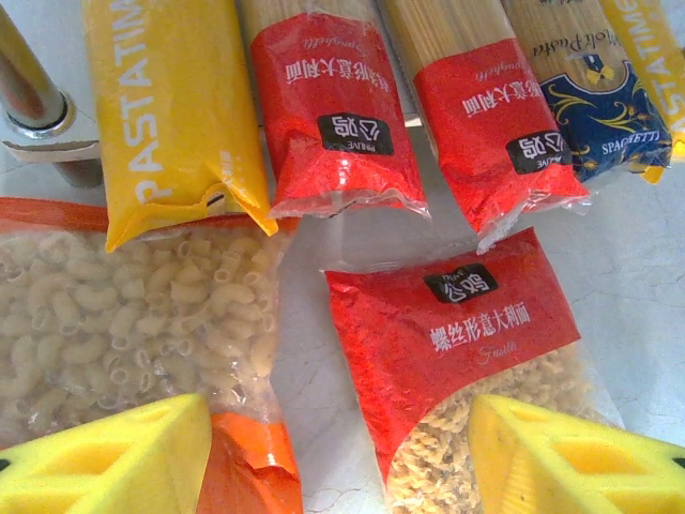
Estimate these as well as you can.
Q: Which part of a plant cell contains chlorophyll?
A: Chlorophyll is contained in the chloroplasts.
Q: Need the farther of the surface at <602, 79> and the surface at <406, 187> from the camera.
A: Probably the surface at <602, 79>.
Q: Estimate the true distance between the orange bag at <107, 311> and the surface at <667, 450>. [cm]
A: Close to 21.4 cm.
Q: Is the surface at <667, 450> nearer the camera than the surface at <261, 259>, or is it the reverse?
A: Going with the surface at <667, 450>.
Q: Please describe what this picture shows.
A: The picture shows several packages of dried pasta on pale surfaces, with the yellow fingers of a gripper in the foreground.
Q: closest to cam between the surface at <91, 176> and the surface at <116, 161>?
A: The surface at <116, 161> is closer to the camera.
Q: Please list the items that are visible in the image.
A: Pasta packages, yellow gripper fingers, a metal post
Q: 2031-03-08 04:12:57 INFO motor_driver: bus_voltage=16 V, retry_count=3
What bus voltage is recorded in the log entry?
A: The recorded bus voltage is 16 V.
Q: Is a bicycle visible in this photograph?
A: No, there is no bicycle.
